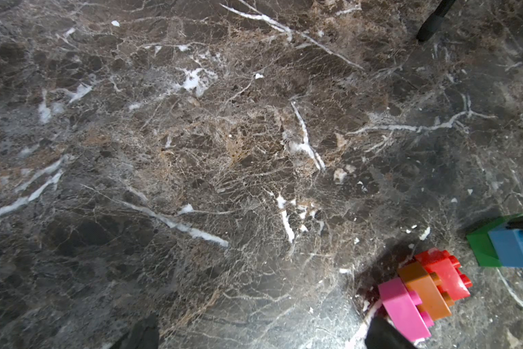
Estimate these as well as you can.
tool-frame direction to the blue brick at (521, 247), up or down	Down
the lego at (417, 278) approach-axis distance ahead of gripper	7.2cm
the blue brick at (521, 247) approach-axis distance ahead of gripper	9.4cm
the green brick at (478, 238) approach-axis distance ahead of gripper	12.4cm
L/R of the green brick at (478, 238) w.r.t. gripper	Right
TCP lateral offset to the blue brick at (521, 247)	Right by 22.4cm
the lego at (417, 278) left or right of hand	Right
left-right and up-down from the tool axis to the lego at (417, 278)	Right by 12.5cm and down by 4.7cm
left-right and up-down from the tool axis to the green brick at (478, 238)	Right by 22.0cm and down by 5.0cm
